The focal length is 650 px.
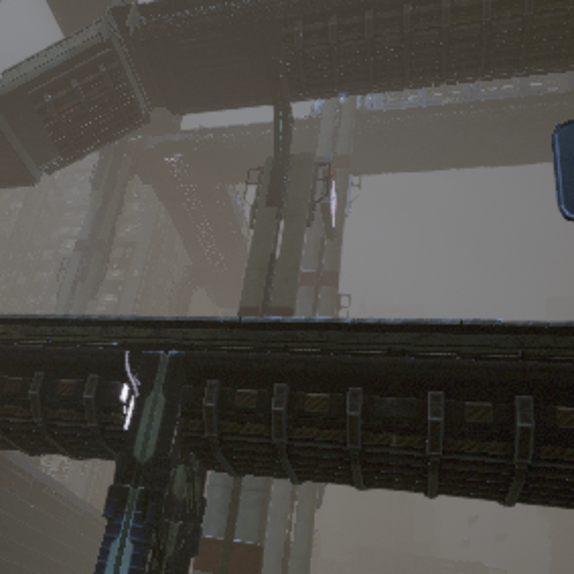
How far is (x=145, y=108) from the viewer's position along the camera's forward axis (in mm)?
31737

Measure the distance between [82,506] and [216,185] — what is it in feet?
92.9

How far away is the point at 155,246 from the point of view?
70.3 metres

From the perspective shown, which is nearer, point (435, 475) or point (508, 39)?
point (435, 475)

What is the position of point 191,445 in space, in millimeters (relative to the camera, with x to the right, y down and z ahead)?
(-1963, 3224, 12804)

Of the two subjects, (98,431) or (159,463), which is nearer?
(159,463)

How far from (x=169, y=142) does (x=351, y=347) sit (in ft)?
132

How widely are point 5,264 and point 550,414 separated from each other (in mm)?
69883

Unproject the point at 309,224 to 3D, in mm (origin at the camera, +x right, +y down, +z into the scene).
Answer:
(692, -2507, 27971)

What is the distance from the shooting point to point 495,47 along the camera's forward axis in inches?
1022

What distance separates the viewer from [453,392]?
12.0 metres

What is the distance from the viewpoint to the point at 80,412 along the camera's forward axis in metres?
12.9

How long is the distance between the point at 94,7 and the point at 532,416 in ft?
126

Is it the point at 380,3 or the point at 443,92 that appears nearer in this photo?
the point at 380,3

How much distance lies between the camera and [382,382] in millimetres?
12102

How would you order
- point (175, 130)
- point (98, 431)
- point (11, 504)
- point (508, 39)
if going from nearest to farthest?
point (98, 431)
point (508, 39)
point (11, 504)
point (175, 130)

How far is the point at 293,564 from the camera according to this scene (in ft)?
98.4

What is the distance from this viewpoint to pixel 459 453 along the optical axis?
11750mm

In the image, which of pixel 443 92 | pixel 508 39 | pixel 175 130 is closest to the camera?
pixel 508 39

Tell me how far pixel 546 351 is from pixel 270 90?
767 inches

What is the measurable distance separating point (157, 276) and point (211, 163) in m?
25.7

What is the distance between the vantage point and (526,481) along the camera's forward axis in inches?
470

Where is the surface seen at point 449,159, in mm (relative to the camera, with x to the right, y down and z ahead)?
(10672, -8621, 49177)
